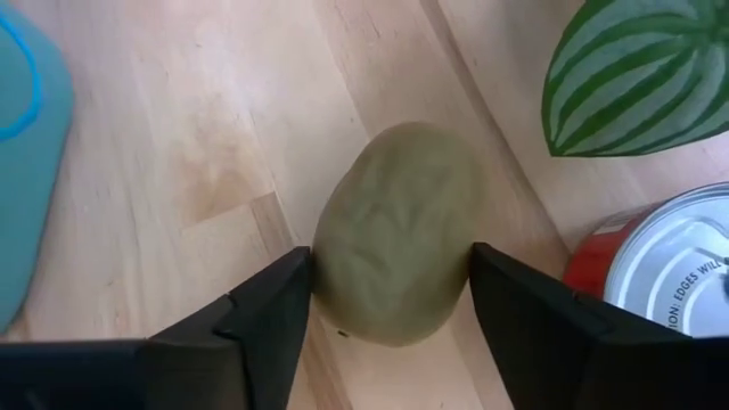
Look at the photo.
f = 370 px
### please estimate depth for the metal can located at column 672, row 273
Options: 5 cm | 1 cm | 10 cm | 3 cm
10 cm

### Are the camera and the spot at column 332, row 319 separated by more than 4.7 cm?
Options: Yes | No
Yes

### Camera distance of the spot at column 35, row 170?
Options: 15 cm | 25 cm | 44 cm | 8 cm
15 cm

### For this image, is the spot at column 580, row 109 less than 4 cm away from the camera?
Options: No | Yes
No

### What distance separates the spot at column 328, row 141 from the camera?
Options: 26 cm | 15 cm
15 cm

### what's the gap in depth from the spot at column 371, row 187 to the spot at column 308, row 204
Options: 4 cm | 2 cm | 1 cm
4 cm

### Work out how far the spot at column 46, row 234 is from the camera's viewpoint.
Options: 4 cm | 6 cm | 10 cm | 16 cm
16 cm

